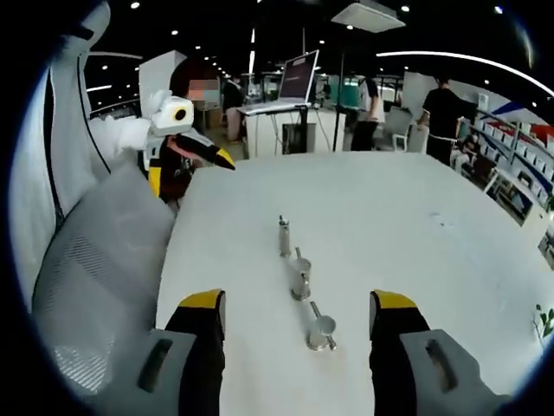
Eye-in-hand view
How far off is the point at 288,335 from whoever took this picture? I need it in cm. Just the number.
Answer: 18.3
Tell me the distance from the camera to the point at 400,239. I need it in cm. Just the number.
Answer: 30.4
Depth order question: does the point at 349,89 come after the point at 222,231 going away from the camera? Write 1 for yes and 0 for no.
Answer: 1
Range to the point at 316,193? I need it in cm. Just the number.
Answer: 43.7
